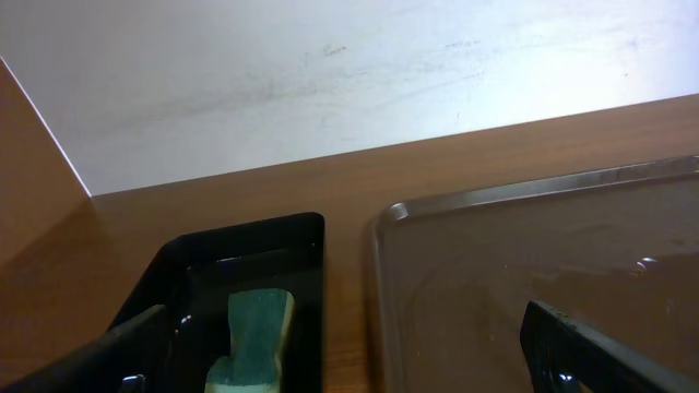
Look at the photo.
To get my fingers lined up with the green sponge, which way and how far do I move sideways? Answer in inches. Roughly is fine. Use signs: + is right.
-3
In the wrist camera, up or down from the end effector centerline, how far is the green sponge? Answer in inches. Roughly is fine. Positive means up.
-6
What's the z-distance of the green sponge from the camera? Answer in inches. Roughly is fine.
10
